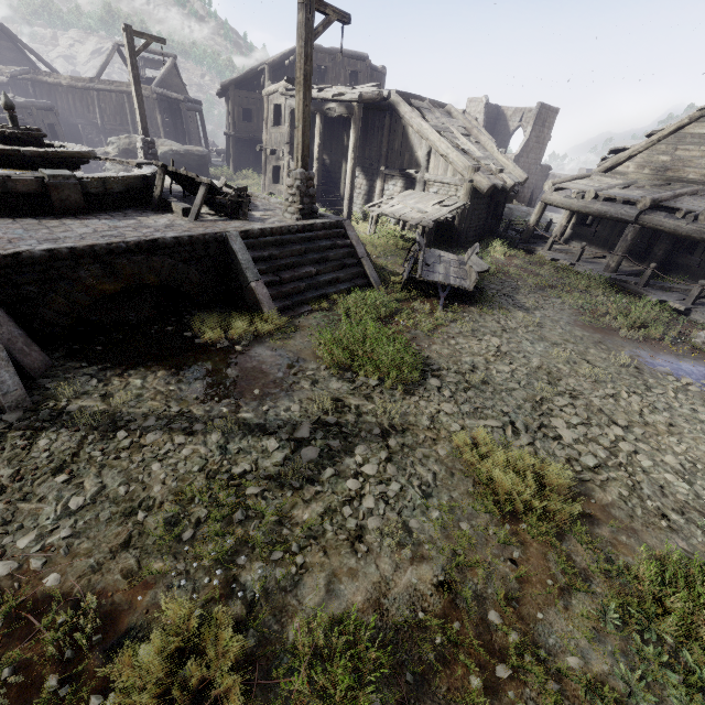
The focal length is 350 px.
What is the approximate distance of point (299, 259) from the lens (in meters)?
8.76

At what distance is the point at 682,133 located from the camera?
13.1 meters

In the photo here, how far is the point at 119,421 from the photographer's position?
4.80m

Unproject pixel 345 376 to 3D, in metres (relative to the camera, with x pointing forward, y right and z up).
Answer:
(6.28, -0.13, -0.42)

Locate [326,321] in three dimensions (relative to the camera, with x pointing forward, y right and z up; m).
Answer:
(8.03, -0.59, 0.72)

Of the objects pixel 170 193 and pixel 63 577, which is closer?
pixel 63 577

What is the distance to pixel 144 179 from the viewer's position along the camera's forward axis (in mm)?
9289

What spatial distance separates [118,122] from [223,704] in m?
39.3

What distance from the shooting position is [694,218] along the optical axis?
11.0 meters

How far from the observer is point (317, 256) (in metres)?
9.16

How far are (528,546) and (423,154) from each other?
16.5 m

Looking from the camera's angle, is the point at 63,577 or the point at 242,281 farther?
the point at 242,281

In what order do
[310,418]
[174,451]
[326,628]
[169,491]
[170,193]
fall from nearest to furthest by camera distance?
1. [326,628]
2. [169,491]
3. [174,451]
4. [310,418]
5. [170,193]

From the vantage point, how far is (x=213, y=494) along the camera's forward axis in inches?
158

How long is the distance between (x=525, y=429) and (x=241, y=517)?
4.32 m

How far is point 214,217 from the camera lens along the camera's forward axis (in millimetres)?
9078

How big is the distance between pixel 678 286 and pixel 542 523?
12.9 m

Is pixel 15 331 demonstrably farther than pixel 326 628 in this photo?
Yes

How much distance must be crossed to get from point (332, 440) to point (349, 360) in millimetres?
1766

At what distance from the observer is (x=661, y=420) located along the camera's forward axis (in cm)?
616

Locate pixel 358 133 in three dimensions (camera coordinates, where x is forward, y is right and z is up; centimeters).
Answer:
(1572, 27, 975)

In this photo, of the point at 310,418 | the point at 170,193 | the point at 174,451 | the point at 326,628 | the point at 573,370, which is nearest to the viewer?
the point at 326,628

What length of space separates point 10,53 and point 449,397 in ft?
159
